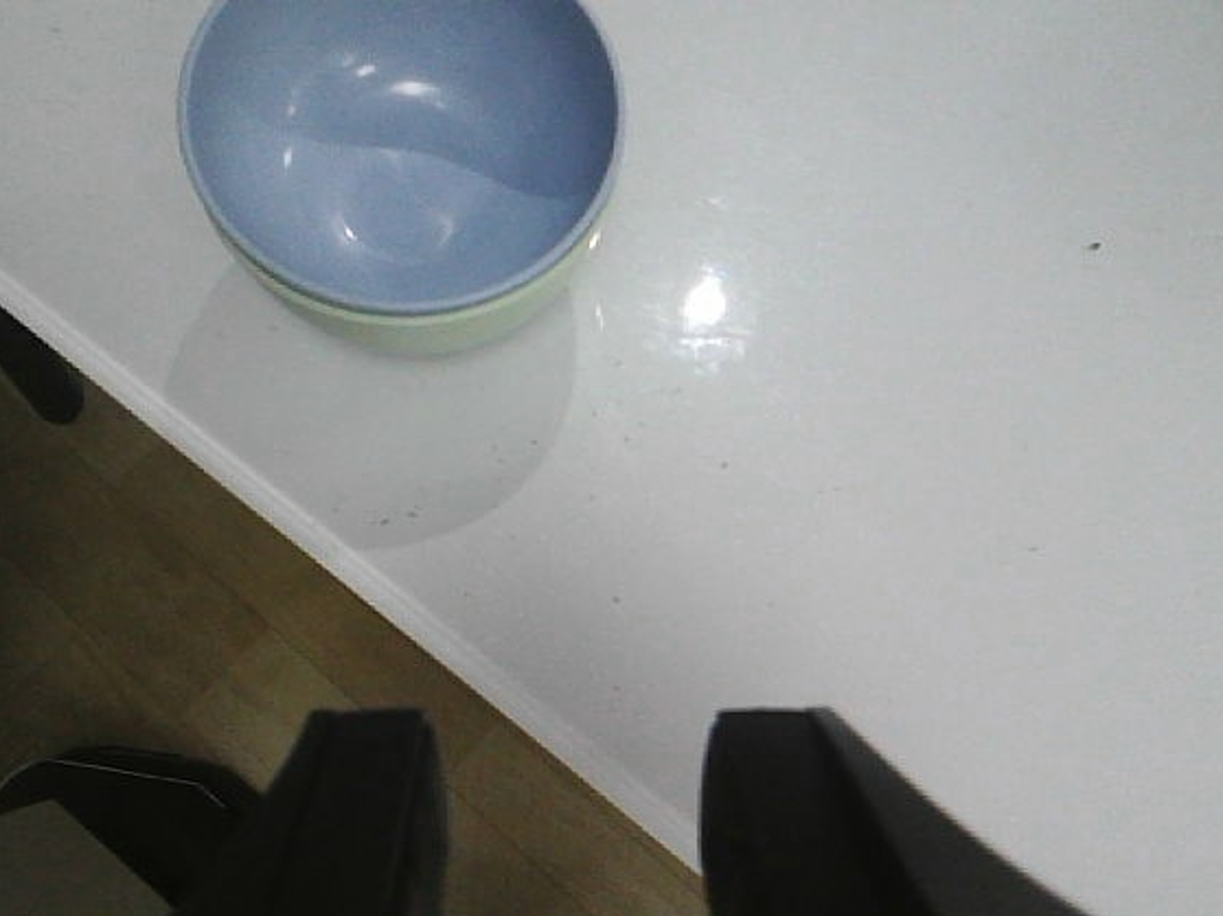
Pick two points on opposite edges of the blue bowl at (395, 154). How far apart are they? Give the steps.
Real span ≈ 12.9 cm
Opposite edges: (185, 157), (614, 157)
Apparent span = 614 - 185 = 429 px
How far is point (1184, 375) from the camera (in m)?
0.384
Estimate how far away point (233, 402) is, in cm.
37.5
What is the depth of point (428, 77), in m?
0.388
